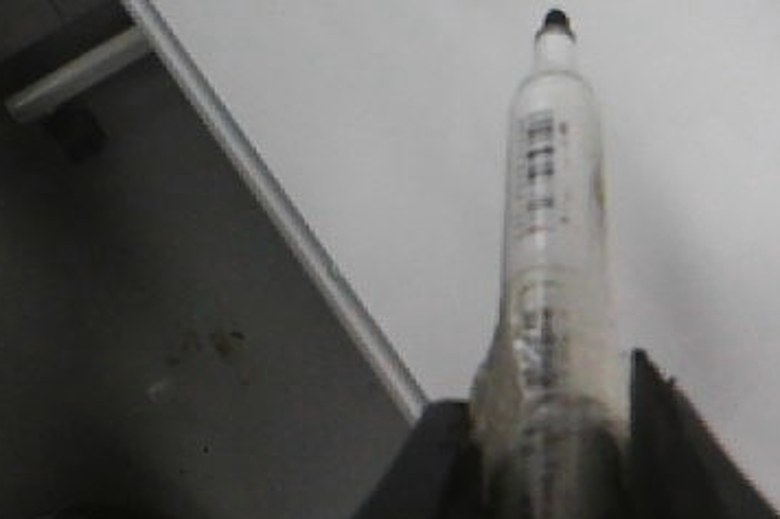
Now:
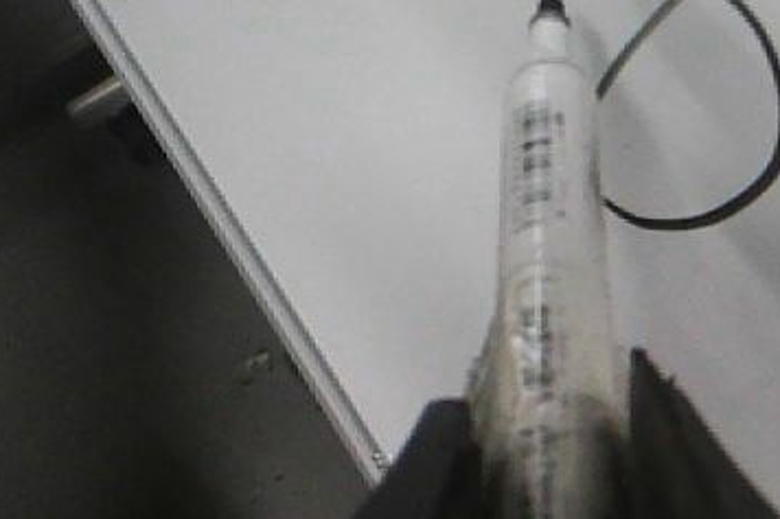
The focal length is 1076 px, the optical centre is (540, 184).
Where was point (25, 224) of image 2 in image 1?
out of view
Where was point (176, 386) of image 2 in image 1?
[107, 366]
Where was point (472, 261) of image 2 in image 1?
[421, 86]
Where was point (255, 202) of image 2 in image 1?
[241, 82]
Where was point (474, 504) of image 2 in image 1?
on the gripper
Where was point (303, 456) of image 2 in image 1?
[230, 428]
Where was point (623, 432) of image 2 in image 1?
on the gripper
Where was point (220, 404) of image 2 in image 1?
[150, 381]
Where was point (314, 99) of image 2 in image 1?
out of view
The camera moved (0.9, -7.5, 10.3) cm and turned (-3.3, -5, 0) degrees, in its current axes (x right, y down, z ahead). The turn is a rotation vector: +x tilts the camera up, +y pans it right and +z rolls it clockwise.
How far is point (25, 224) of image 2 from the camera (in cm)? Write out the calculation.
Same point in image 1: out of view, so can't triangulate
Estimated depth ≈ 112.5 cm
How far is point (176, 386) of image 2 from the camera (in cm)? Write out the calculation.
Same point in image 1: (107, 366)
Lens distortion: small
Without the rotation = (107, 366) rotated by (3.3, 5, 0) degrees = (216, 298)
Parallax in y = 298 - 386 = -88 px
Pixels from centre = 298 - 184 = 114 px
Depth = (focal length · move down - pixels from centre · move ahead) / parallax = (1076 · (-7.5) - 114 · 10.3) / (-88) = (-8070 - 1174.2) / (-88) = -9244.2 / (-88) = 105.0 cm
